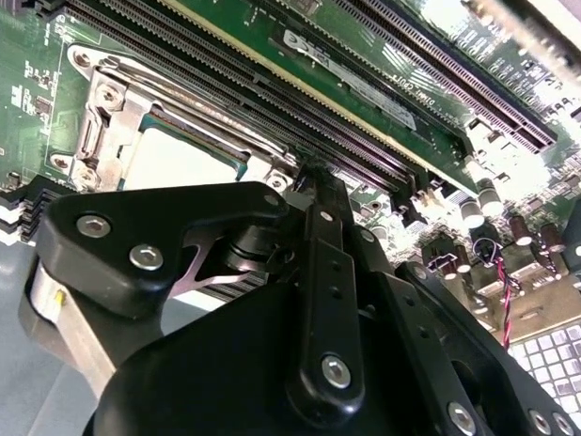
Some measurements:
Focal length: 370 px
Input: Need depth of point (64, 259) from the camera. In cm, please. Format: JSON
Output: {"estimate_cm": 7.1}
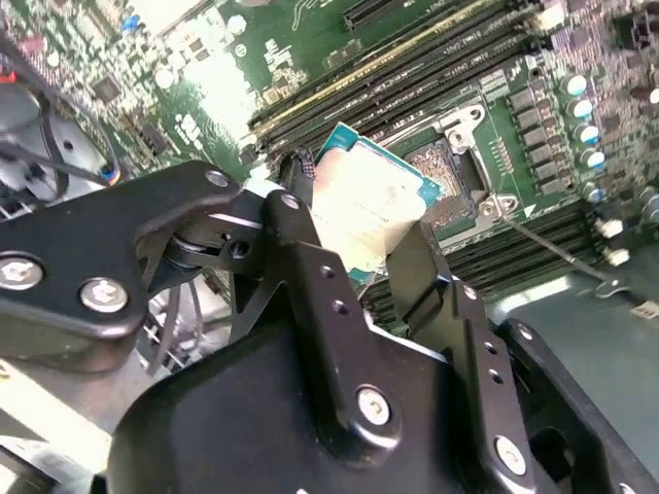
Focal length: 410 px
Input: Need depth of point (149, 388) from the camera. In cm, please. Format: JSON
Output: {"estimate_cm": 6.2}
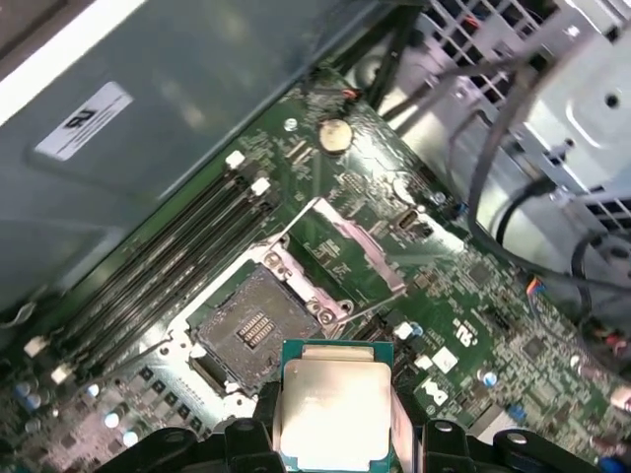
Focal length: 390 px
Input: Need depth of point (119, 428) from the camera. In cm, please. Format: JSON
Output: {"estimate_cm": 22.4}
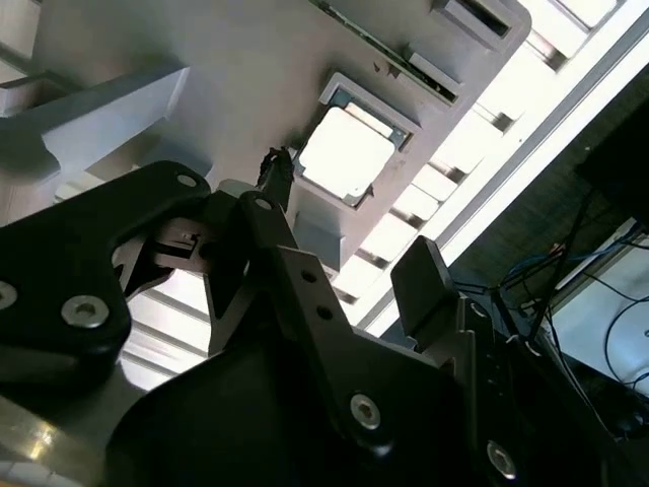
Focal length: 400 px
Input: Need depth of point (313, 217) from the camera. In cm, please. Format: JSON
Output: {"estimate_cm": 26.3}
